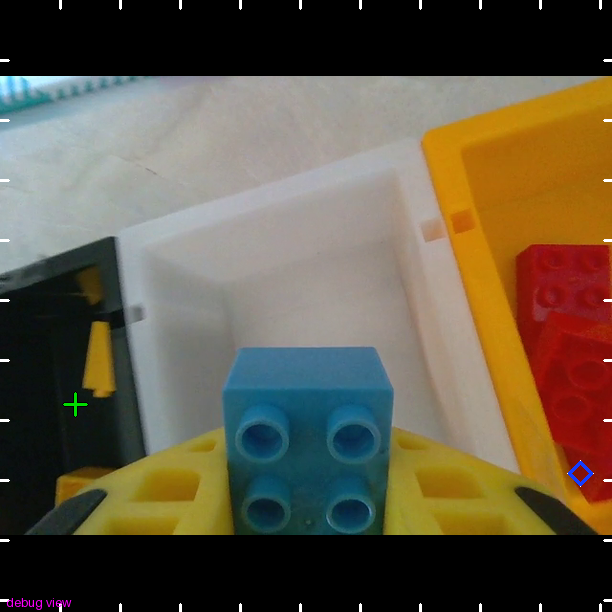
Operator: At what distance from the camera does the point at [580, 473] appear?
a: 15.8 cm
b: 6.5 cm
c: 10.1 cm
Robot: a
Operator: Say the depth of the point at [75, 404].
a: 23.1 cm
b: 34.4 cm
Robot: a
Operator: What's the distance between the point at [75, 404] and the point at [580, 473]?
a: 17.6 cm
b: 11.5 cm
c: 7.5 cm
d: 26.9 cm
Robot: d
